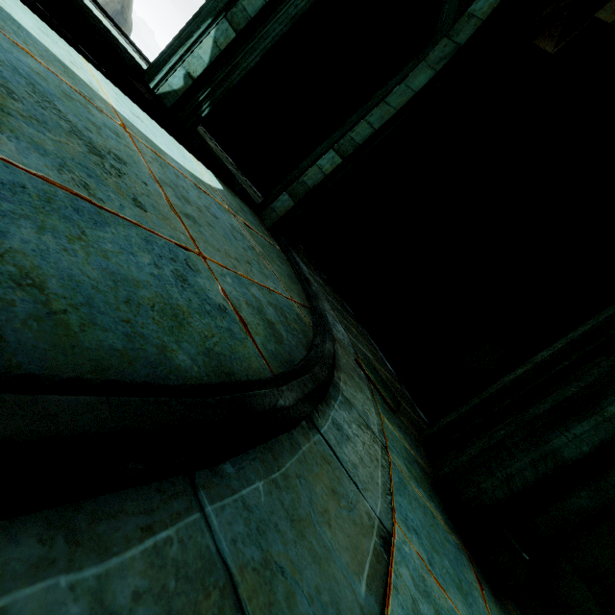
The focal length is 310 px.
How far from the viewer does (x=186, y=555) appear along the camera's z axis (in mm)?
677

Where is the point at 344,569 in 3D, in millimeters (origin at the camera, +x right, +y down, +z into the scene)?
(129, 914, 1073)

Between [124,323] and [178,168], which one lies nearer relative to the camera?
[124,323]

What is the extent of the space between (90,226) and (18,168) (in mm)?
297

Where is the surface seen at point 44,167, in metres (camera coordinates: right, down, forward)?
(-1.15, -0.61, 1.34)

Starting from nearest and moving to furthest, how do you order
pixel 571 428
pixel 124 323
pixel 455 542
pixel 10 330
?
pixel 10 330 < pixel 124 323 < pixel 455 542 < pixel 571 428

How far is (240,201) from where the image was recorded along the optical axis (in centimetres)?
577

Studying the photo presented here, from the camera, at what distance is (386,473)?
2.09 meters

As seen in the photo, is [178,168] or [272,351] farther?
[178,168]

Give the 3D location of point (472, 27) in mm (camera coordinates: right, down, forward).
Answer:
(2757, -4686, 5145)

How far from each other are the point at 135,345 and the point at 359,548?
1175 mm

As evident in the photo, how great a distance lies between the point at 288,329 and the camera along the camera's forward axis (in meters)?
2.72

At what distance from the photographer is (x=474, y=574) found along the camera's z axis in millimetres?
2164

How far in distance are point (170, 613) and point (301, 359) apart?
1796 millimetres

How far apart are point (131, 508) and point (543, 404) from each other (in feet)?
11.5

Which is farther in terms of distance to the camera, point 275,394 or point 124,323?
point 275,394

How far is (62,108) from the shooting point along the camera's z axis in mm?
1938

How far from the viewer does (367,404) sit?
9.68ft

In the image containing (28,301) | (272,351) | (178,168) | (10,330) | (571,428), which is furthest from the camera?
(178,168)

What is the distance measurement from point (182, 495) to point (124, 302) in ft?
2.45

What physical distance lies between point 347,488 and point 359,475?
25 centimetres

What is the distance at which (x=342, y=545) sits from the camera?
1.16m

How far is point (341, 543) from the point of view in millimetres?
1159
